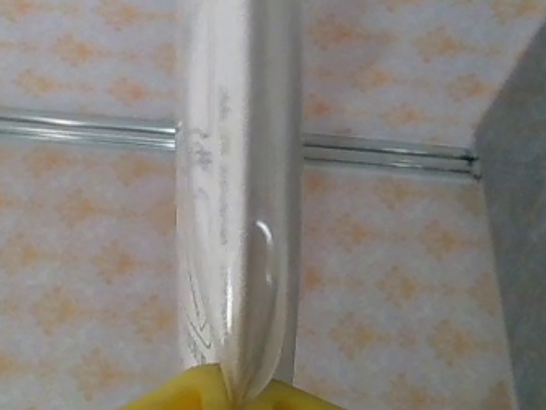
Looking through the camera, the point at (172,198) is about 0.866 m away.
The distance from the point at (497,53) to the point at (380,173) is 0.246 m.
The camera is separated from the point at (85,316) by 0.780 m.
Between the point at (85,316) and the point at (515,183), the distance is 0.529 m.
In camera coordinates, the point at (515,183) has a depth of 0.728 m.
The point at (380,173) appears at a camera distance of 0.922 m.
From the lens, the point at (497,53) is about 0.746 m away.
